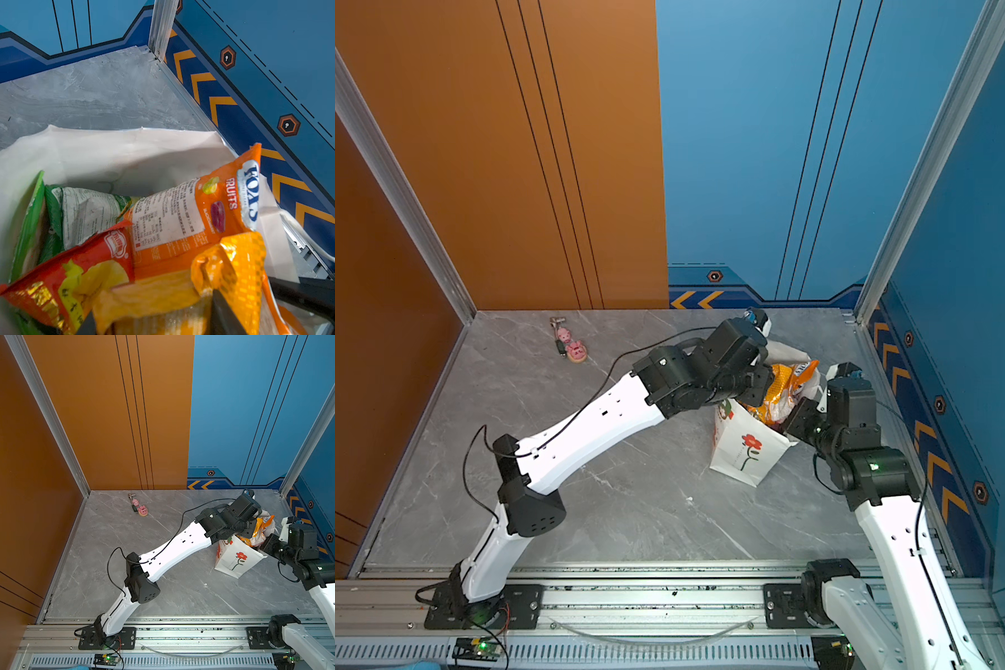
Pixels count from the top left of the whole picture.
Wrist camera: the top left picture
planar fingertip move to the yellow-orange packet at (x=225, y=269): Right by 2.8 centimetres, up by 1.8 centimetres.
